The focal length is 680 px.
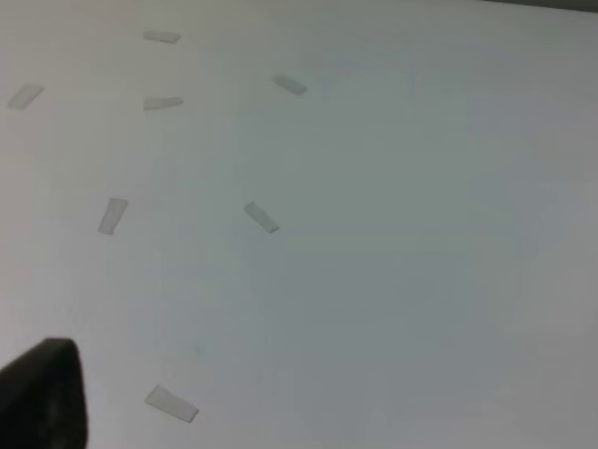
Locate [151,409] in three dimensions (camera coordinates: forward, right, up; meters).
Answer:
(0.352, -0.075, -0.094)

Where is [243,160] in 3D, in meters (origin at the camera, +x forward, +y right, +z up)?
(0.478, -0.039, 0.045)

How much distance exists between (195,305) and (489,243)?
0.616ft

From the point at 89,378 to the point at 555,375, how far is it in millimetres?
249

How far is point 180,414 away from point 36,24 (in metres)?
0.398

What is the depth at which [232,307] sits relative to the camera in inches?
15.43

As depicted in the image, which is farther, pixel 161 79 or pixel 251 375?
pixel 161 79

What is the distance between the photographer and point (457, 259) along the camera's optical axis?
42.1 centimetres

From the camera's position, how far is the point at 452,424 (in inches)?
13.74

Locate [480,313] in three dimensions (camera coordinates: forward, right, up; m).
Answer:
(0.395, 0.106, -0.052)

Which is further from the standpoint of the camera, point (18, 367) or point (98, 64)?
point (98, 64)

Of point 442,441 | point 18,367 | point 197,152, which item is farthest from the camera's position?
point 197,152

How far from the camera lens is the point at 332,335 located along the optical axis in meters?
0.379

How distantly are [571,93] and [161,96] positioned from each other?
322 millimetres

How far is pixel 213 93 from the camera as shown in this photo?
0.529 m

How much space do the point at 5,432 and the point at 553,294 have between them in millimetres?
365

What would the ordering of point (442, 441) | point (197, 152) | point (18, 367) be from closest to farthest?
1. point (18, 367)
2. point (442, 441)
3. point (197, 152)

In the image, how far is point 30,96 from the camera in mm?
526

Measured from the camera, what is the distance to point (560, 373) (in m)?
0.369

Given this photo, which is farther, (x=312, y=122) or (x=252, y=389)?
(x=312, y=122)

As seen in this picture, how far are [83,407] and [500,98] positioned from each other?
1.548ft

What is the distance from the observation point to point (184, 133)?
19.53 inches

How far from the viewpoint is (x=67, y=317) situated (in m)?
0.388
